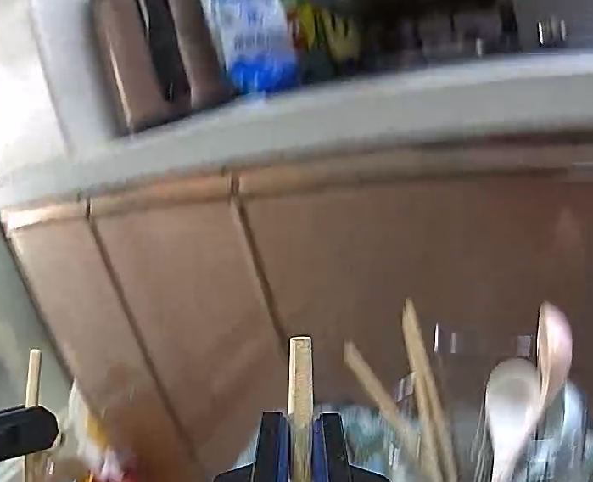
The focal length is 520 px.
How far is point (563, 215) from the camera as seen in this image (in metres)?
0.36

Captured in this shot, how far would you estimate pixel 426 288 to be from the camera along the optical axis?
0.46 metres

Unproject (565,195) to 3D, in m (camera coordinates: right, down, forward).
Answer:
(0.201, -0.038, 0.357)

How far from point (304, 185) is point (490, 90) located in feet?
0.62

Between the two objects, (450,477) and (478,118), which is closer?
(450,477)

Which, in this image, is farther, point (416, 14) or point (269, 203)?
point (416, 14)

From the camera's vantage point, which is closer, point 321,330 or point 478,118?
point 478,118

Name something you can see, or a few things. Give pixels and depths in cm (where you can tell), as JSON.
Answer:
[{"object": "clear utensil holder", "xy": [525, 479]}, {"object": "white counter", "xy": [457, 98], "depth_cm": 36.4}]

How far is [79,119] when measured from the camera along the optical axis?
62.8 cm

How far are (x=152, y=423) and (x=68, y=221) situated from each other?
0.37 metres

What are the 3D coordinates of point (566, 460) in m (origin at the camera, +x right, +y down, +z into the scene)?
(0.181, 0.142, 0.293)

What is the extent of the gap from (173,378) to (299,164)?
41.3cm

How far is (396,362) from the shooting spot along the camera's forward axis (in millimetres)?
509

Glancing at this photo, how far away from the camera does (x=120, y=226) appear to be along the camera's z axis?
2.078ft

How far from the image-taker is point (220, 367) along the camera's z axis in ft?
2.15

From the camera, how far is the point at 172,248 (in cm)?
60.1

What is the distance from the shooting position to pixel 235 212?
52.8 centimetres

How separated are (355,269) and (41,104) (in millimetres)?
462
